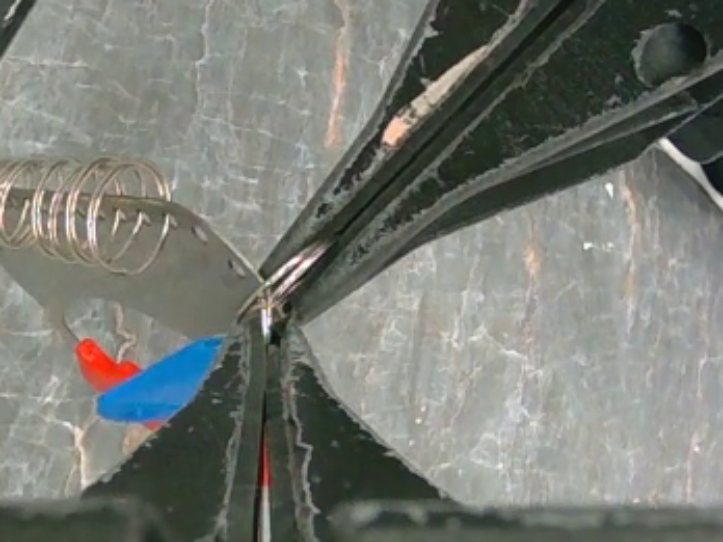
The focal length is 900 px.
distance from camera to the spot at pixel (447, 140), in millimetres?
Roughly 138 mm

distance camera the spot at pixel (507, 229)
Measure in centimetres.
Roughly 56.6 cm

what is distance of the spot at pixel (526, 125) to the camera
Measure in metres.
Roughly 0.131 m

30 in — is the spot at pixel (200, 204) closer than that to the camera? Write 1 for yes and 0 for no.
1

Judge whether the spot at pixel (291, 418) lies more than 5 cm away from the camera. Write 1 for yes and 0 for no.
1

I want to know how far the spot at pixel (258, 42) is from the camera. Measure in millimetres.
Roughly 456 mm

